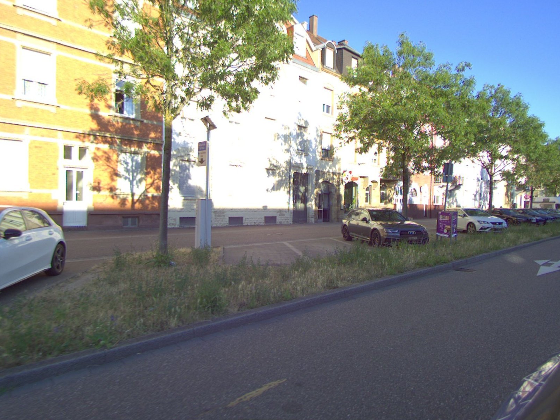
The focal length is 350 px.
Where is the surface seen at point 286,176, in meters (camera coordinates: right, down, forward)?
(0.41, -2.19, 23.50)

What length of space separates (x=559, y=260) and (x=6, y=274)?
1350 cm

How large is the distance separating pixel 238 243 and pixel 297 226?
8.29 metres

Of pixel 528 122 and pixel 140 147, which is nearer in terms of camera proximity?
pixel 140 147

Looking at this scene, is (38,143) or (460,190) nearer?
(38,143)

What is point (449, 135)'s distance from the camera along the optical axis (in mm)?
15906

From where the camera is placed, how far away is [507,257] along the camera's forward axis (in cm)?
1121

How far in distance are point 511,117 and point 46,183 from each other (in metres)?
29.5

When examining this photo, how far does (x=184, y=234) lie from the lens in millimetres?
15004

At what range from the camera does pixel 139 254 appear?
8788 mm

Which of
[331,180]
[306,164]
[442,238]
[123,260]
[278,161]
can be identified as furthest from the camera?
[331,180]

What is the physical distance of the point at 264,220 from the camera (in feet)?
72.5

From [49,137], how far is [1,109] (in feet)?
5.96

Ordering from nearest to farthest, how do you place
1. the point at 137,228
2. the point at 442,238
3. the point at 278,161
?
the point at 442,238 < the point at 137,228 < the point at 278,161

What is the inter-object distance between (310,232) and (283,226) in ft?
10.4

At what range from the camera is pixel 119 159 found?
626 inches

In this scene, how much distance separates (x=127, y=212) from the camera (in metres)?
16.2

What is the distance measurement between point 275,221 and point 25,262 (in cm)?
1784

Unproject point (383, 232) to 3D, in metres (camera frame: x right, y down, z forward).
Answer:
(3.59, 0.76, 12.39)

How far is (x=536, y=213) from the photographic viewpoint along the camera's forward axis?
29307 millimetres

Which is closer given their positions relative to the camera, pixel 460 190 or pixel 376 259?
pixel 376 259

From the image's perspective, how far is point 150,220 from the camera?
1707cm

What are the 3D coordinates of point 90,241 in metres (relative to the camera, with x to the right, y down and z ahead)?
(-6.76, 1.09, 12.00)
